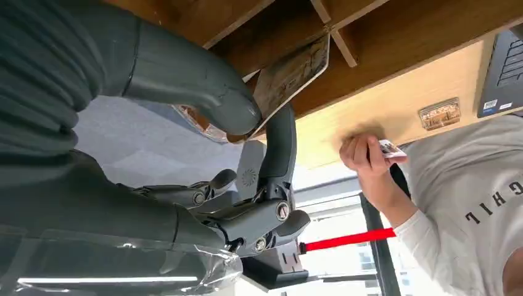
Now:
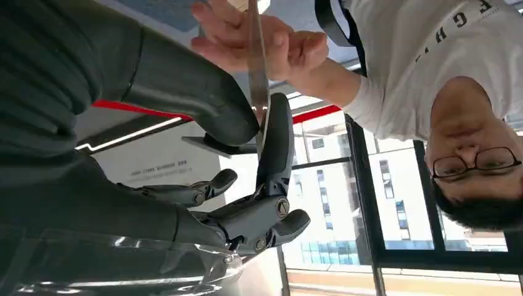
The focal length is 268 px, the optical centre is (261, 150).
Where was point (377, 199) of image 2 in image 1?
out of view
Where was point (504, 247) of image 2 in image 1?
out of view
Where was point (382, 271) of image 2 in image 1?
out of view
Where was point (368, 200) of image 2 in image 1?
out of view
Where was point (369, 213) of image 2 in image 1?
out of view
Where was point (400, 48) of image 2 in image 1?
[457, 205]
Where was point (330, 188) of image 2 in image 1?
out of view
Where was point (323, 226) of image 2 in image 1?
out of view
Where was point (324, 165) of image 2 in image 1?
[346, 279]
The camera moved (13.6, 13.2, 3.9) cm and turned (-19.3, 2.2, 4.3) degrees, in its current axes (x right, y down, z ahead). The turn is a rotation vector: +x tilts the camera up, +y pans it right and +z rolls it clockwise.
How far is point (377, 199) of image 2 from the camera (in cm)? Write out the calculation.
Match in image 1: out of view, so can't triangulate
Depth by eye ≈ 327.5 cm
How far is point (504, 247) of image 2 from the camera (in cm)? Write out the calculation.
Match in image 1: out of view, so can't triangulate
Depth by eye ≈ 254.9 cm
